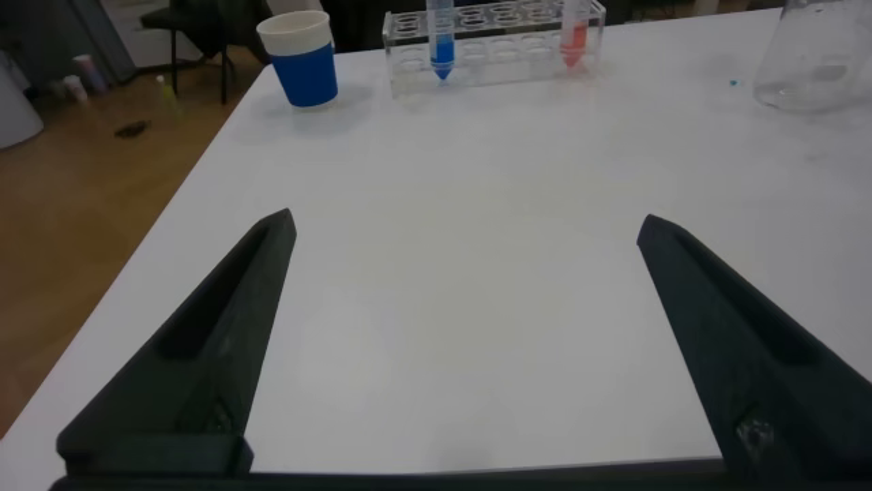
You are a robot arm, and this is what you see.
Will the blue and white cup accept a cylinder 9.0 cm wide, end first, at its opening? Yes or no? No.
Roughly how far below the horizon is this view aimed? 44 deg.
